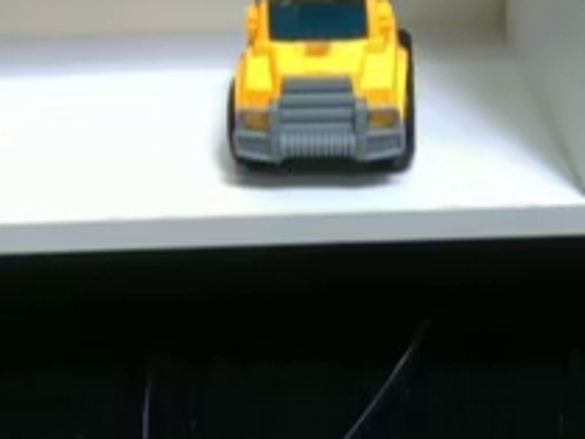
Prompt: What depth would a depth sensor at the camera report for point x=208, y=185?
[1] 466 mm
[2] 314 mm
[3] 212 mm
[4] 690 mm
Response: [2]

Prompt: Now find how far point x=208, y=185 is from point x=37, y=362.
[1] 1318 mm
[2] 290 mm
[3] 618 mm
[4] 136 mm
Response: [4]

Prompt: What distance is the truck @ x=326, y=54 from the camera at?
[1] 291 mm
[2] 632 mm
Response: [1]

